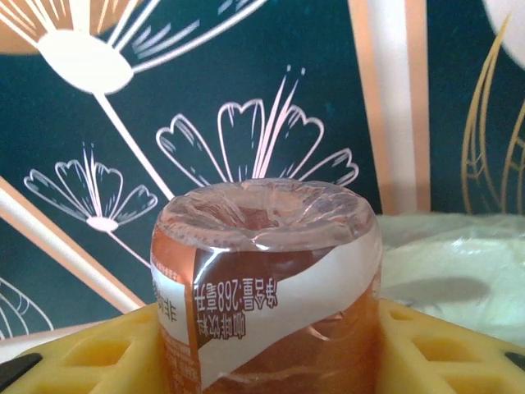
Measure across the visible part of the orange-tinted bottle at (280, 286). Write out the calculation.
Physical span: about 4.8 cm
Endpoints: (155, 286), (377, 286)
Span in the image = 377 - 155 = 222 px
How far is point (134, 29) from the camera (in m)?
0.200
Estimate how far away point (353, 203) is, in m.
0.084
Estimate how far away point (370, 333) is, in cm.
7.3
